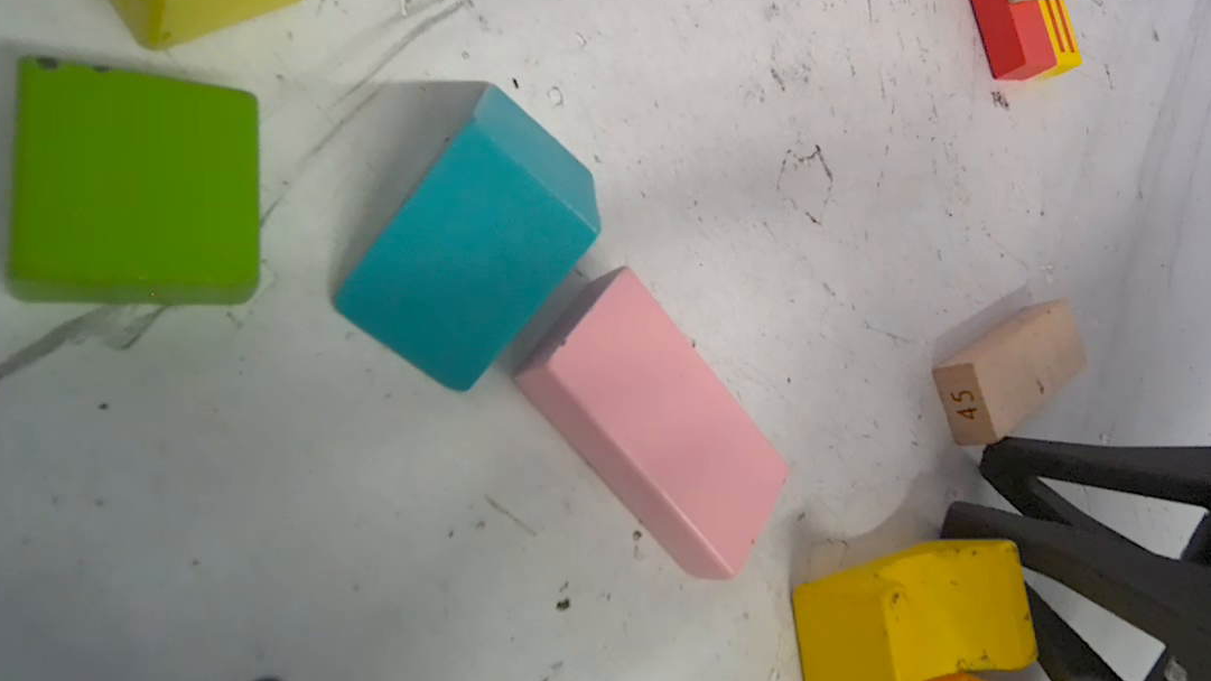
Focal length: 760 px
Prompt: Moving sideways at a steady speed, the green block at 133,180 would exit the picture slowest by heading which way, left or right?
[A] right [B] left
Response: A

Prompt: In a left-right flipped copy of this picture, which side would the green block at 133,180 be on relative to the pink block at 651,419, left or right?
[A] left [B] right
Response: B

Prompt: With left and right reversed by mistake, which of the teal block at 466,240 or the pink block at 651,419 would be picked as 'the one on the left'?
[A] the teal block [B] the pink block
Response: B

